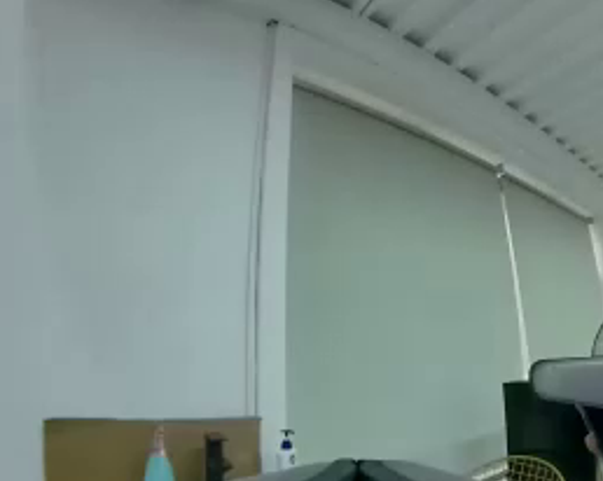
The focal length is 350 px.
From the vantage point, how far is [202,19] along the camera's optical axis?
1.498m

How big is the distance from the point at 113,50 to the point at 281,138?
29.92 inches

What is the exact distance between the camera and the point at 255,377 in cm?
108.0

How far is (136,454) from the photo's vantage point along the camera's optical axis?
0.861 meters

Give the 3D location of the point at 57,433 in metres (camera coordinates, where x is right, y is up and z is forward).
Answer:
(-0.689, -0.503, 0.801)

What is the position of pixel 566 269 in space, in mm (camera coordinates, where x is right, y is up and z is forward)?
(2362, -212, 2622)

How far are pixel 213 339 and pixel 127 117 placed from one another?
2.750ft

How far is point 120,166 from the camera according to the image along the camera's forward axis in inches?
45.22

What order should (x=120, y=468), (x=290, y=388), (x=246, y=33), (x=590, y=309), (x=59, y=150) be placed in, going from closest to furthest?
(x=120, y=468) → (x=59, y=150) → (x=290, y=388) → (x=246, y=33) → (x=590, y=309)

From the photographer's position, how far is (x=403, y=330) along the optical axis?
1.644m

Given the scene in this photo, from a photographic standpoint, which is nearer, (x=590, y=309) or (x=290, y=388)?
(x=290, y=388)

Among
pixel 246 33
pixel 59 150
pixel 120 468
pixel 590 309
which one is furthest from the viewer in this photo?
pixel 590 309

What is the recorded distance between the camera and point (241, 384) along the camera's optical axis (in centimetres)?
108.0

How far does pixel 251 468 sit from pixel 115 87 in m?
1.396

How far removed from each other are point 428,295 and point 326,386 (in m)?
0.783

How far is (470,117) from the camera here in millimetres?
2166

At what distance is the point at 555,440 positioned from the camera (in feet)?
3.448

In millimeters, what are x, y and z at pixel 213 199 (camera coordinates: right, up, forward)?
(-310, 147, 1254)

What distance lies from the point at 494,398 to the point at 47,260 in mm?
2263

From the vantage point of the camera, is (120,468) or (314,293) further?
(314,293)

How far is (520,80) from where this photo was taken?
2070mm

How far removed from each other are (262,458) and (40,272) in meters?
0.878

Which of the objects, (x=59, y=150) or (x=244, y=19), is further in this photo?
(x=244, y=19)
